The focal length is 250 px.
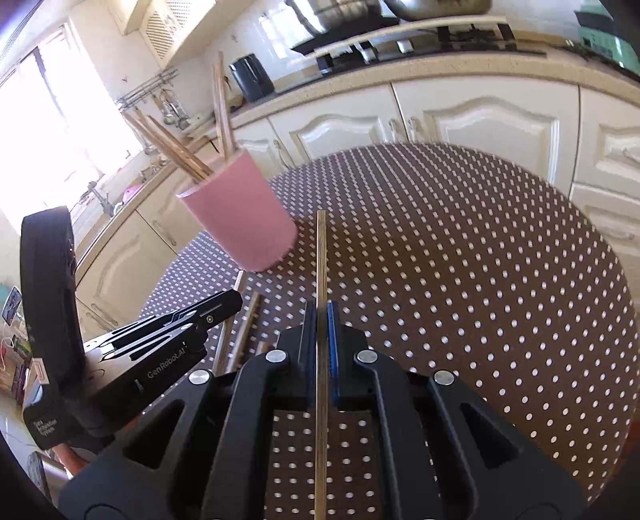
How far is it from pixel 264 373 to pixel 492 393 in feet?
0.408

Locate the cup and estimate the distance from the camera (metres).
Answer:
(240,216), 0.210 metres

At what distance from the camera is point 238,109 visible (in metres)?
1.108

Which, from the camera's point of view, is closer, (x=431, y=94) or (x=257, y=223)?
(x=257, y=223)

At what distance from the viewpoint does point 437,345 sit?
0.132 metres

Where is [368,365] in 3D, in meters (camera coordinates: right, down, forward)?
(0.015, 0.039, 0.074)

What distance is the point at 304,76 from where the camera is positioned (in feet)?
3.348

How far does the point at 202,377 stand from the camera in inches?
2.56

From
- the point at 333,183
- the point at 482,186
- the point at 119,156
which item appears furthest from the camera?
the point at 119,156

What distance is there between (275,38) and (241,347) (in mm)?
1416

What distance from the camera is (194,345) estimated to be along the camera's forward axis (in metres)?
0.108

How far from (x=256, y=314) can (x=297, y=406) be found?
15.7 centimetres

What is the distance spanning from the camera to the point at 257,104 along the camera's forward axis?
2.416 ft

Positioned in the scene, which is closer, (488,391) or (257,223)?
(488,391)

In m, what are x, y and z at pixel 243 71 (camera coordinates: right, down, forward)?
(-0.343, -0.770, 0.846)

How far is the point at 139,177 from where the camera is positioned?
3.630ft

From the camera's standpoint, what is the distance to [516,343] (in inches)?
4.19

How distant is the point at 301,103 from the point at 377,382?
66.7 cm
